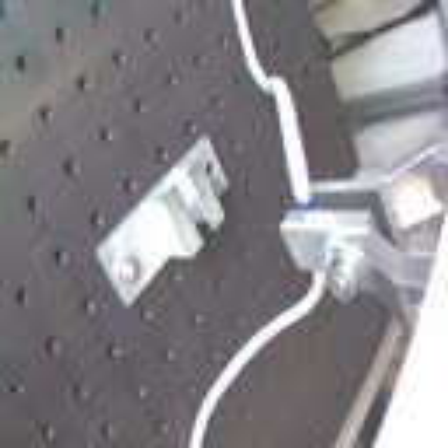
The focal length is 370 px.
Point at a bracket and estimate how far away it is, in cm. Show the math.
Location: (162, 225)
Opposite edges: (114, 283), (222, 169)
Size in pixels = sqrt((222 - 114)^2 + (283 - 169)^2) = 157 px
Actual size ≈ 9.2 cm
Distance = focal length * actual size / size in pixels = 370 * 9.2 / 157 = 21.7 cm
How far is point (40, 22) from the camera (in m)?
0.180
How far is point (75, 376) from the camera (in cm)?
19.3
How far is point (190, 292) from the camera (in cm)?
23.8
